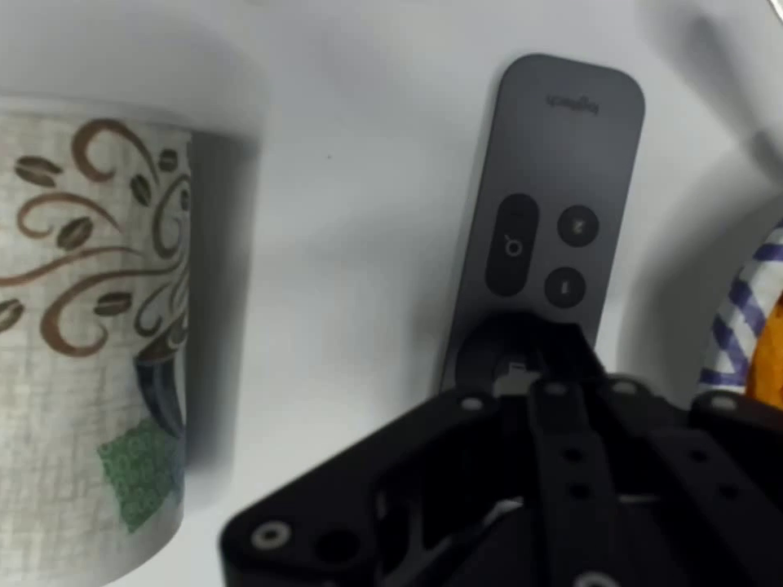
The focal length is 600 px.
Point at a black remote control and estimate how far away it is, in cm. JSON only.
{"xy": [561, 154], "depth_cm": 18.5}
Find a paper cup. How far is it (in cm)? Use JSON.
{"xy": [56, 326], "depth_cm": 12.6}
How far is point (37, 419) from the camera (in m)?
0.128
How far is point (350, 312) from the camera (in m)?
0.194
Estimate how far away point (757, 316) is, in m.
0.161
